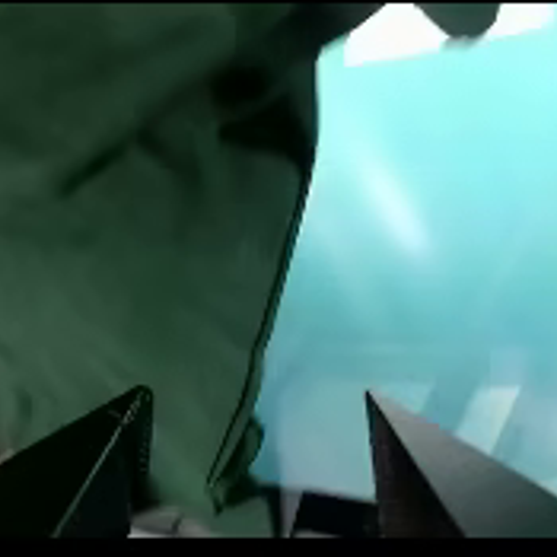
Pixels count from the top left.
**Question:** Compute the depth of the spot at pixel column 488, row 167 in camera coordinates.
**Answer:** approx. 25.2 centimetres

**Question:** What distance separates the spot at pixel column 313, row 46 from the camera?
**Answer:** approx. 25.6 centimetres

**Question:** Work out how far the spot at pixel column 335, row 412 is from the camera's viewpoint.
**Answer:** approx. 35.7 centimetres

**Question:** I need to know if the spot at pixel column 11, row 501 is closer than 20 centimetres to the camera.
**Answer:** yes

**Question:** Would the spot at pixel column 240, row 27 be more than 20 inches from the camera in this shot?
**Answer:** no

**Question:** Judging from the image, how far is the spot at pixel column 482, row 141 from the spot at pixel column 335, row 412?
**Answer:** approx. 15.9 centimetres

